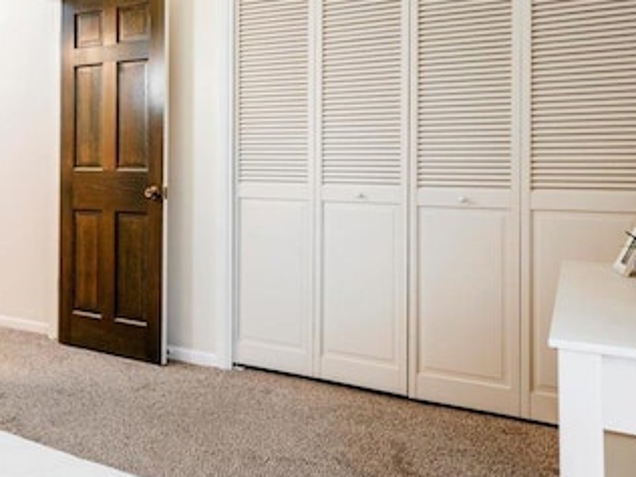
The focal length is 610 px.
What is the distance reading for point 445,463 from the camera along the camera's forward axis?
7.85 feet

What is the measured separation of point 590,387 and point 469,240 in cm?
169

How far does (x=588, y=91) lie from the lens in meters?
2.73

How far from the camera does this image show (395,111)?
9.91 feet

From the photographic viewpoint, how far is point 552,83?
2768 mm

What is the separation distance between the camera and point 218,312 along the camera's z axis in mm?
3380

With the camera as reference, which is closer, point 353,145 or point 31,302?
point 353,145

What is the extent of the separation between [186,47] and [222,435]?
209 cm

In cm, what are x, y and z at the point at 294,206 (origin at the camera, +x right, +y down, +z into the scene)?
(-14, -17, 325)

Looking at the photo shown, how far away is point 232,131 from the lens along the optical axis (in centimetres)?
331

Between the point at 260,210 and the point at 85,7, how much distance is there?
1.60 meters

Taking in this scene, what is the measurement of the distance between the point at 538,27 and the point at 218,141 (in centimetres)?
161

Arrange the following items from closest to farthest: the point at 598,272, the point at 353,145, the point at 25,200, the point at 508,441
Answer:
1. the point at 598,272
2. the point at 508,441
3. the point at 353,145
4. the point at 25,200

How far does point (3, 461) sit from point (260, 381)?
2174mm

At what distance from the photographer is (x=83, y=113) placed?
3457 millimetres

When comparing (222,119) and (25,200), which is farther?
(25,200)

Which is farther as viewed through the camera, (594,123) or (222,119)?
(222,119)

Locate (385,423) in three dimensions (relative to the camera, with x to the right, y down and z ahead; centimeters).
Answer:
(27, 78, 276)

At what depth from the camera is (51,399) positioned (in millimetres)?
2740

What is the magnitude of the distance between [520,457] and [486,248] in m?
0.88

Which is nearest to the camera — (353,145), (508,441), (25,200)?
(508,441)

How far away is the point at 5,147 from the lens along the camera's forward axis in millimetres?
3918

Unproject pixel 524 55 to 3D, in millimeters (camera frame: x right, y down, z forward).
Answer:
(865, -796, 2790)
